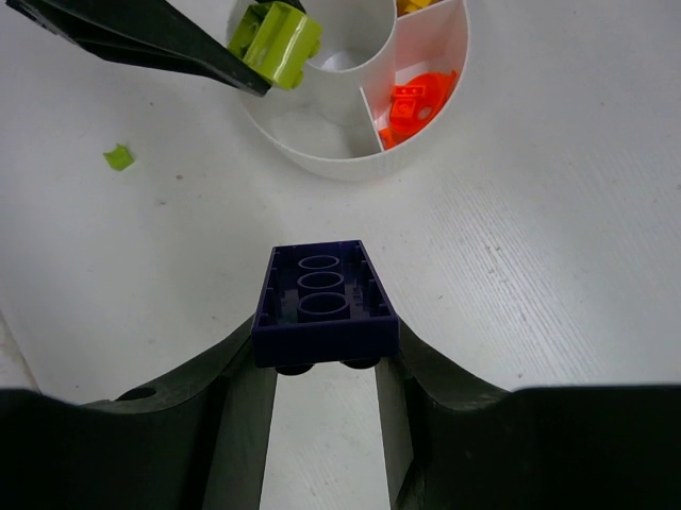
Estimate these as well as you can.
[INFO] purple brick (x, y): (325,298)
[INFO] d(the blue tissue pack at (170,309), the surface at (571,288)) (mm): No blue tissue pack visible.
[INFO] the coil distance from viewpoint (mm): No coil visible.
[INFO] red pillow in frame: 0.
